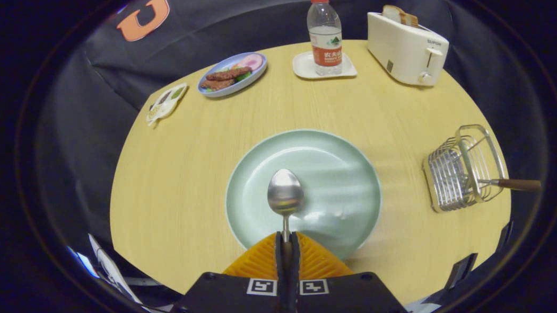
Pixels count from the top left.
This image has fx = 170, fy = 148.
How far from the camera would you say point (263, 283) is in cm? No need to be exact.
6

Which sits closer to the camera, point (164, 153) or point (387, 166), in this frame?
point (387, 166)

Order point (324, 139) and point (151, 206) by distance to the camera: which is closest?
point (324, 139)

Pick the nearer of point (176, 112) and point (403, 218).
point (403, 218)

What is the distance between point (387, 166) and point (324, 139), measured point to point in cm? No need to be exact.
10

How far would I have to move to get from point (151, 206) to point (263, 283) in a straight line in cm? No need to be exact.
38

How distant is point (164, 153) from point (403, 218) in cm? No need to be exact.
49

